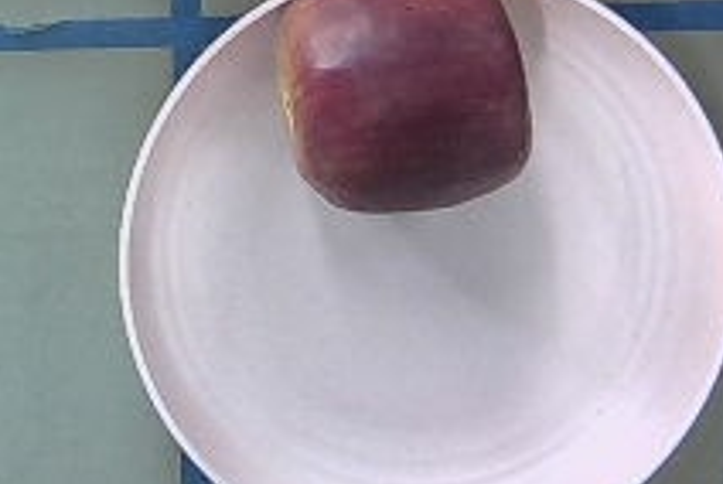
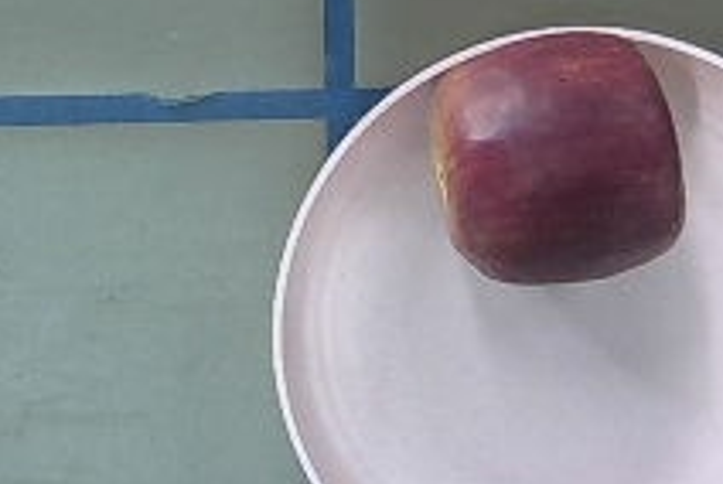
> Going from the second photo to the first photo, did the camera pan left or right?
Right.
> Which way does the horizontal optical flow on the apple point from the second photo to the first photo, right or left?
Left.
